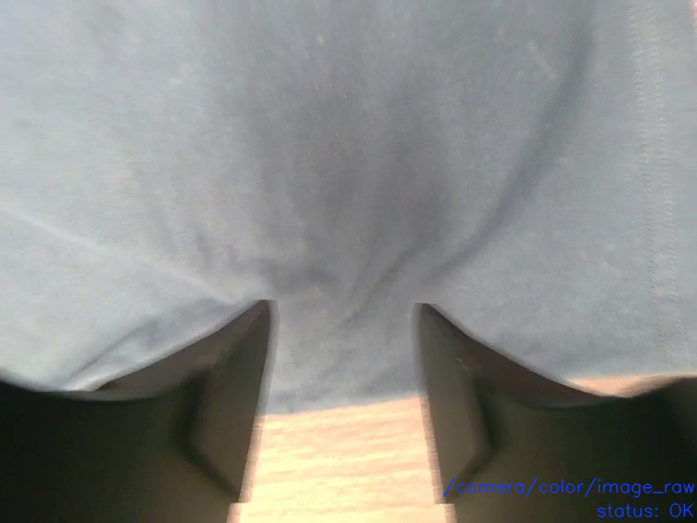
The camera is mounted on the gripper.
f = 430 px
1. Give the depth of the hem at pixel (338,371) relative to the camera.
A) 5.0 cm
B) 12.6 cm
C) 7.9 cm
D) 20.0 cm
D) 20.0 cm
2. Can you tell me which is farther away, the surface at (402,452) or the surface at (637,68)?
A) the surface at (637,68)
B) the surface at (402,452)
B) the surface at (402,452)
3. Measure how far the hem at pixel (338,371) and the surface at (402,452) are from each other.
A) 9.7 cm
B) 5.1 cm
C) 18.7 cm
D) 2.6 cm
B) 5.1 cm
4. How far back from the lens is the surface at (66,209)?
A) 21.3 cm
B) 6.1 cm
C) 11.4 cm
A) 21.3 cm
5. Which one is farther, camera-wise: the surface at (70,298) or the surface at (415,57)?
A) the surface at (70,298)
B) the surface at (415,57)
A) the surface at (70,298)
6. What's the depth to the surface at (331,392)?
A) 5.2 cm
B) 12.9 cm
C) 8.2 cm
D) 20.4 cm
D) 20.4 cm
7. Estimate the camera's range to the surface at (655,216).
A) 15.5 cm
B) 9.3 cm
A) 15.5 cm
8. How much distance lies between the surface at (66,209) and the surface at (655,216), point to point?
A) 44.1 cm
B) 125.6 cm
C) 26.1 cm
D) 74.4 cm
C) 26.1 cm
